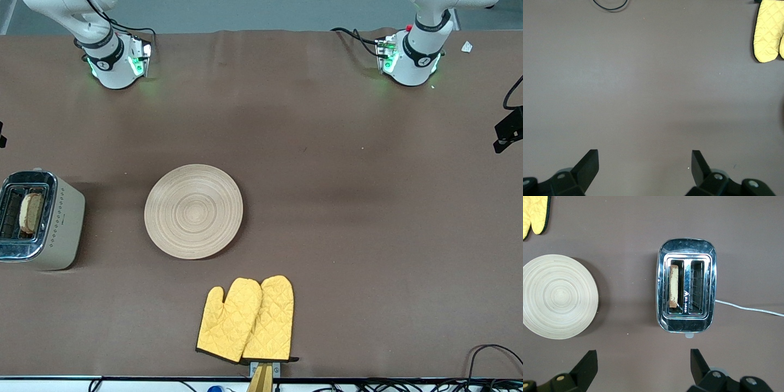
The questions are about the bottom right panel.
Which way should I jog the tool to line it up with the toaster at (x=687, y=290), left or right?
right
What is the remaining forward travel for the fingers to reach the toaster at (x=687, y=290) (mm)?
251
